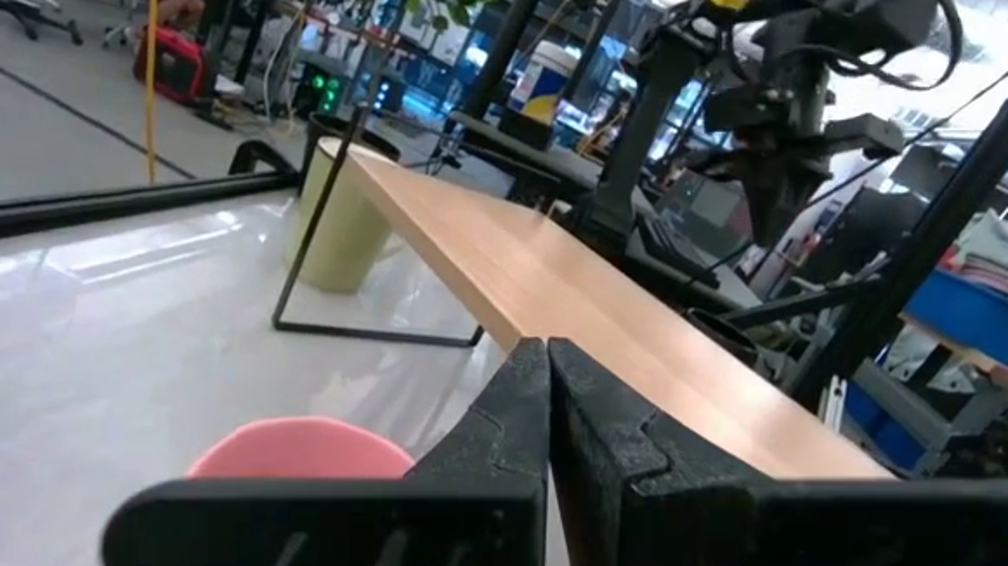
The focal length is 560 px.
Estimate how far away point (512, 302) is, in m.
0.265
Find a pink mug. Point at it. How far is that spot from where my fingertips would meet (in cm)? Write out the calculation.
Where the fingertips would meet: pixel (542, 369), depth ≈ 11.0 cm
Pink mug: pixel (306, 448), depth ≈ 21.1 cm
Ahead = object depth - fingertip depth = 21.1 - 11.0 = 10.1 cm
Right of the fingertips ≈ -8.0 cm
Down from the fingertips ≈ 4.8 cm
Straight-line distance = sqrt(ahead^2 + right^2 + down^2) = sqrt(10.1^2 + (-8.0)^2 + 4.8^2) = 13.7 cm
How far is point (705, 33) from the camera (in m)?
0.712
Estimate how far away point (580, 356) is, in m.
0.095
